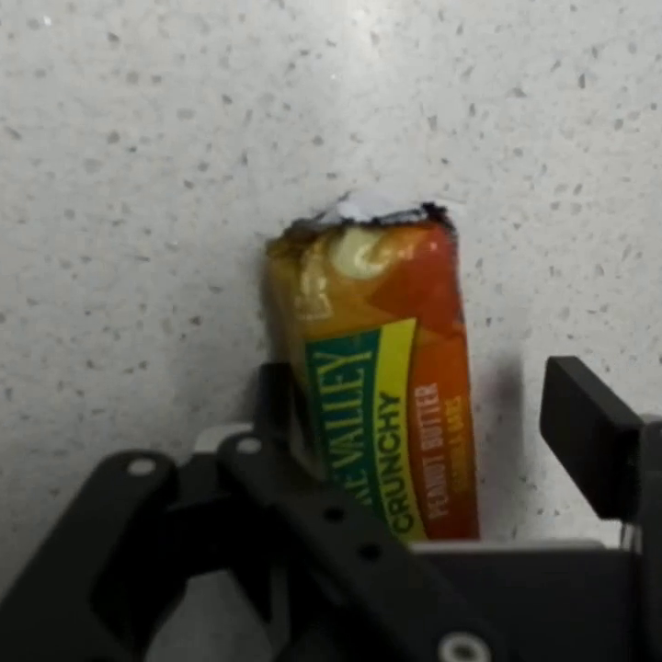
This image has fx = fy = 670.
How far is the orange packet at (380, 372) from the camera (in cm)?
14.6
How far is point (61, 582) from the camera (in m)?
0.086
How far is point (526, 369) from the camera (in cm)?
18.2
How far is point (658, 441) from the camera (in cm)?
11.5
